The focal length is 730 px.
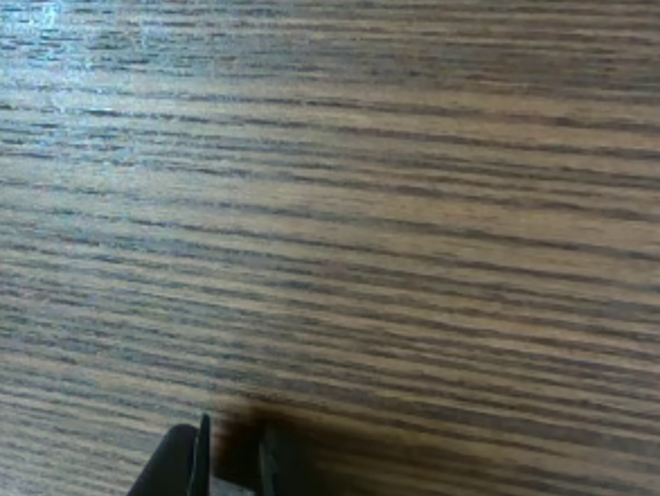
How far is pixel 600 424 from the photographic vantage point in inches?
3.57

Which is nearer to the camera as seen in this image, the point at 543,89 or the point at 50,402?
the point at 543,89

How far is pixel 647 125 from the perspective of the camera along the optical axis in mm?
82

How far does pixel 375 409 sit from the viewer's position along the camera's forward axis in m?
0.096

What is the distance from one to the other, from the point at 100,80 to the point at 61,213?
0.020 metres

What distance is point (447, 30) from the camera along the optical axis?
84 millimetres

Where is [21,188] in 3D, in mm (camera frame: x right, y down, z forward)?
(-44, -8, 99)

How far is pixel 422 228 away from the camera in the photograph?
9.0cm

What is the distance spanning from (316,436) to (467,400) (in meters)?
0.020

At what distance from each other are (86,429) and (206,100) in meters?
0.051

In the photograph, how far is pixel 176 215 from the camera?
0.312ft

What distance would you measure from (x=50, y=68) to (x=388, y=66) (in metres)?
0.045

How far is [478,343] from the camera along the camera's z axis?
91 mm

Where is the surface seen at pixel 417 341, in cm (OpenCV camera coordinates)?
(1.0, 1.1, 9.3)

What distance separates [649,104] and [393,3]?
1.17 inches

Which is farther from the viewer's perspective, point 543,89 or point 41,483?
point 41,483

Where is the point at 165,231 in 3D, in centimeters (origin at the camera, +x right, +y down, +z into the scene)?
(-2.2, -0.2, 9.6)

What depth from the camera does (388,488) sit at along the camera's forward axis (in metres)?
0.098

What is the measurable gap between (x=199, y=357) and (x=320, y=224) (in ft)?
0.083

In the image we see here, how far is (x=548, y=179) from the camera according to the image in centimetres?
8.6
